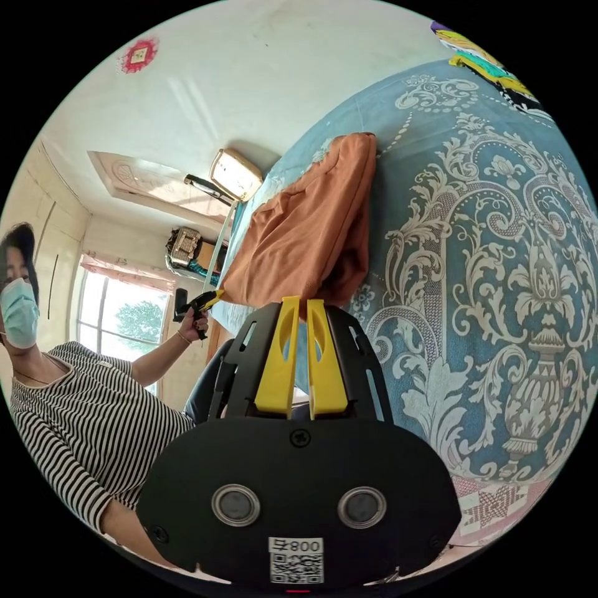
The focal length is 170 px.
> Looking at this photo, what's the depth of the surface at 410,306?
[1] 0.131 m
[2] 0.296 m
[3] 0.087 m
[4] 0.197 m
4
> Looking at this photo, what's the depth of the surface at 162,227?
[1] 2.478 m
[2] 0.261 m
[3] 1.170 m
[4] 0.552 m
1
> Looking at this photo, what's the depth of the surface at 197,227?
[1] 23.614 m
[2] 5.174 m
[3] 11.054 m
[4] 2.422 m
4
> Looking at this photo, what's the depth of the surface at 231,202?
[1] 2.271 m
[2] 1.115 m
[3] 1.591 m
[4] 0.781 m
3
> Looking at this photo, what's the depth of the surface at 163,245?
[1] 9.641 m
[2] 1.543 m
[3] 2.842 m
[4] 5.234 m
3
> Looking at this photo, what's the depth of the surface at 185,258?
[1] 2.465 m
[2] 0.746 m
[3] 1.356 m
1
